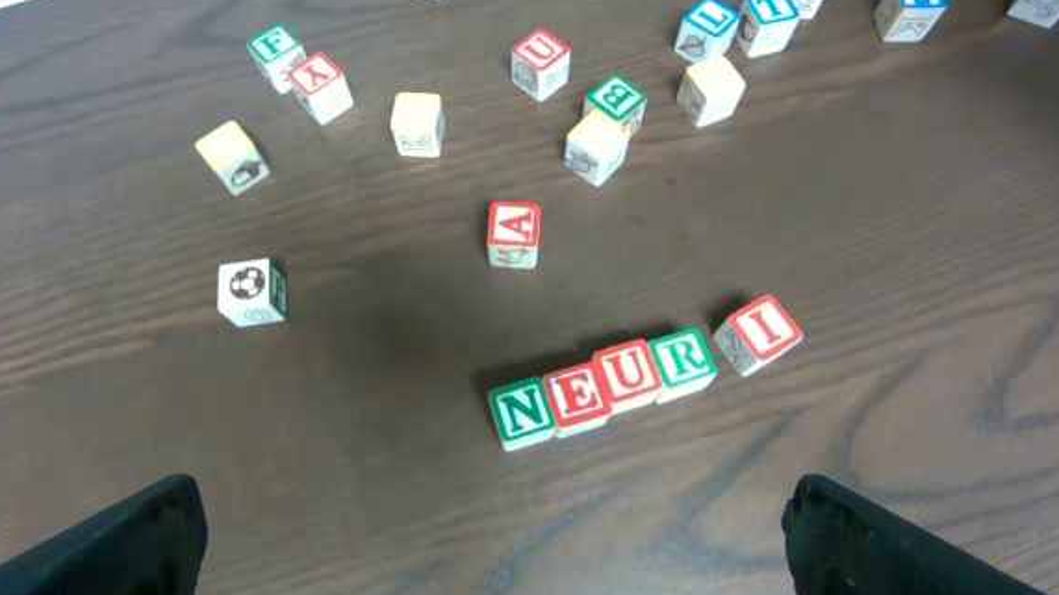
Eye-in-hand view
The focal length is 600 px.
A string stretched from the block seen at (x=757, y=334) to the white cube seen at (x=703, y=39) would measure 8.7 inches.
